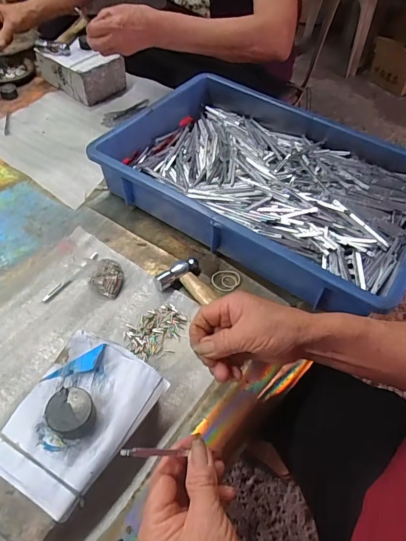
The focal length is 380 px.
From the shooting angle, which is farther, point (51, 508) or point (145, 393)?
point (145, 393)

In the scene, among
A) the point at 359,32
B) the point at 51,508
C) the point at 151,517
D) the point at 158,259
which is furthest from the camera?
the point at 359,32

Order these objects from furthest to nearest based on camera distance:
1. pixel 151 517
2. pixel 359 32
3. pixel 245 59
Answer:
pixel 359 32, pixel 245 59, pixel 151 517

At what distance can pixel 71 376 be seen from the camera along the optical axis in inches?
13.91

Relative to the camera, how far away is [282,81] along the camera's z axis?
94.5 cm

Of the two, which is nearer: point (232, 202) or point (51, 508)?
point (51, 508)

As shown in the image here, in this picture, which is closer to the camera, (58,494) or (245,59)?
(58,494)

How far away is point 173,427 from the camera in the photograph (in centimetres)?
37.1

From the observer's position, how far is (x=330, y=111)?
5.257 ft

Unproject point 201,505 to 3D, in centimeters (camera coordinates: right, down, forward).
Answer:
(-0.1, 16.0, 26.0)

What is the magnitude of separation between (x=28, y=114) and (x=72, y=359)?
20.47 inches

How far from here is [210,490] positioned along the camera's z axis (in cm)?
26.8

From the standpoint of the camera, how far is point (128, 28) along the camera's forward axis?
592mm

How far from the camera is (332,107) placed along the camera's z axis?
1.604 meters

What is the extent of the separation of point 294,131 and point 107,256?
0.355 metres

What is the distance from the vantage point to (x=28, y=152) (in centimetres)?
60.0

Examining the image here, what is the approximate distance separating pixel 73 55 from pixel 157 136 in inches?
9.91

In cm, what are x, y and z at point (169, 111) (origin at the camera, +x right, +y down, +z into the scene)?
(-5.5, -25.9, 62.1)

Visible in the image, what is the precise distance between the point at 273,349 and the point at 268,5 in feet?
1.966

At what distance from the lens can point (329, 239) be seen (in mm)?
462

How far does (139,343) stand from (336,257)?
25.3cm

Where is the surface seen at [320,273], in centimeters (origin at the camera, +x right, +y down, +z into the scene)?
(12.4, 0.3, 40.2)

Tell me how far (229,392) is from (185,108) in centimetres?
47.1
